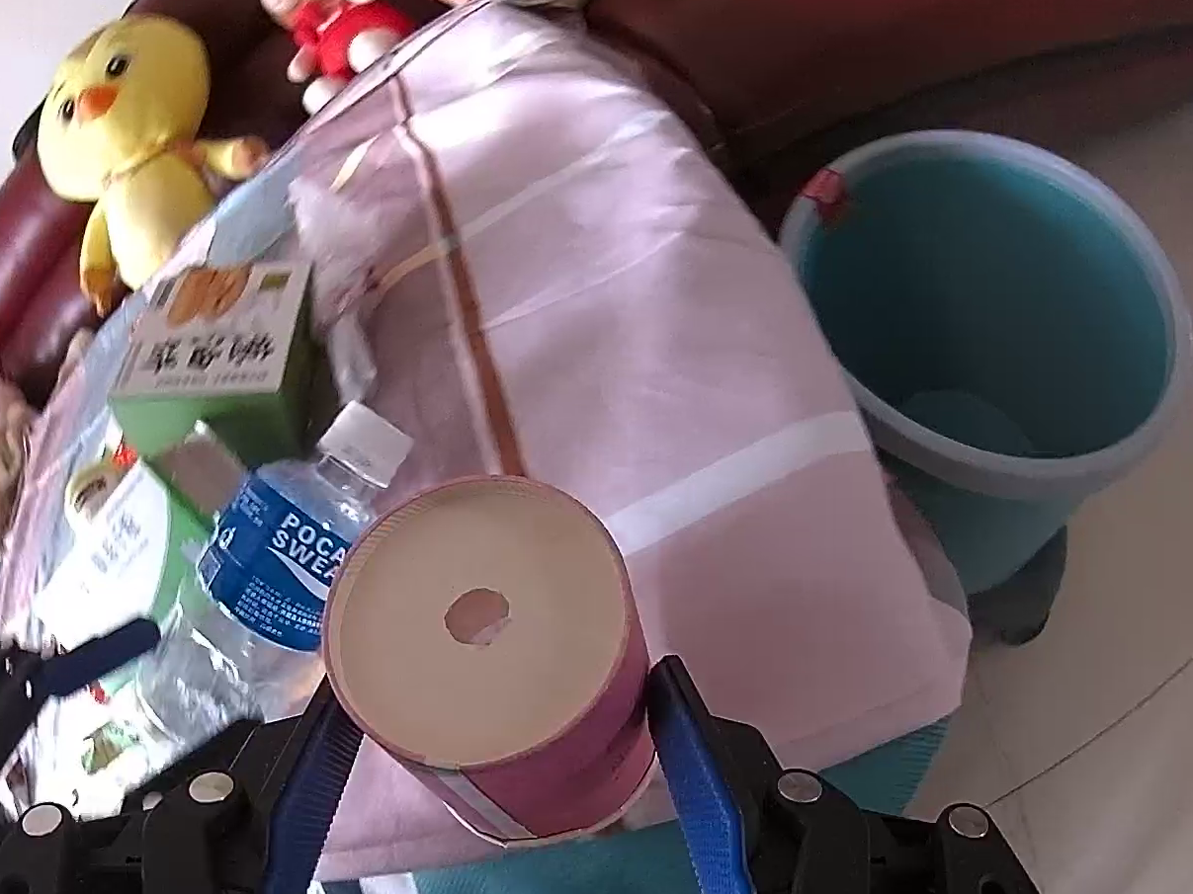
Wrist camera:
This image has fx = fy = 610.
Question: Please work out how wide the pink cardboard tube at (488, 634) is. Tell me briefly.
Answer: The pink cardboard tube at (488, 634): about 50 mm.

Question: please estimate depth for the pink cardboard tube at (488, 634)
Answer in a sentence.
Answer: I'd say 99 mm.

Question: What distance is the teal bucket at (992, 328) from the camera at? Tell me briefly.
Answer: Roughly 323 mm from the viewpoint.

